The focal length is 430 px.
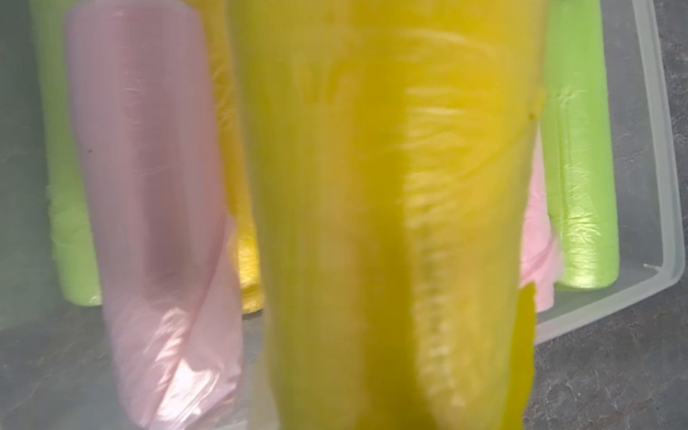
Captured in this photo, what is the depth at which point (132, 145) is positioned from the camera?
0.145 m

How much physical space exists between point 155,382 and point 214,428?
0.025 m

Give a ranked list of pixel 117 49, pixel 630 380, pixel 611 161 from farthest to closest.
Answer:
1. pixel 630 380
2. pixel 611 161
3. pixel 117 49

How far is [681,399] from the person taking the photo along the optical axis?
33.2cm

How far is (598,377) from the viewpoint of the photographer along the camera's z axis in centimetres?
31.0

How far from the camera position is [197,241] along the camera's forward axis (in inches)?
5.98

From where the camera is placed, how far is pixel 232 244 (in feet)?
0.541

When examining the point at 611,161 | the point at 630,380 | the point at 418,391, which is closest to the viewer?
the point at 418,391

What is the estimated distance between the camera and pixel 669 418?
12.96 inches

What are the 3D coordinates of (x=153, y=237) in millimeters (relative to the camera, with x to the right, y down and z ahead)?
(-61, 6, 148)

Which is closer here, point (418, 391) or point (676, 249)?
point (418, 391)

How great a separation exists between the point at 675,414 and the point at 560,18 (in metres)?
0.323

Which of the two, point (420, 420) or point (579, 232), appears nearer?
point (420, 420)

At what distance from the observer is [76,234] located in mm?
181

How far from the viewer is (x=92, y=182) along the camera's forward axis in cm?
15.0

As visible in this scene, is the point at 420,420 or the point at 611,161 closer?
the point at 420,420

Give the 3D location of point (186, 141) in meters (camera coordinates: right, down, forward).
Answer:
(-0.053, -0.024, 0.150)

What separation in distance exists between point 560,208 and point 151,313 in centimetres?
17.7

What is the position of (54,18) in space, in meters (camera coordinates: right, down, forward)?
(-0.112, -0.073, 0.173)

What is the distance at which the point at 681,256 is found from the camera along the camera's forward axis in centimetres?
20.7

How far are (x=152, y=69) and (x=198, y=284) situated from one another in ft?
0.224

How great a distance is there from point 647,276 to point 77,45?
266 millimetres
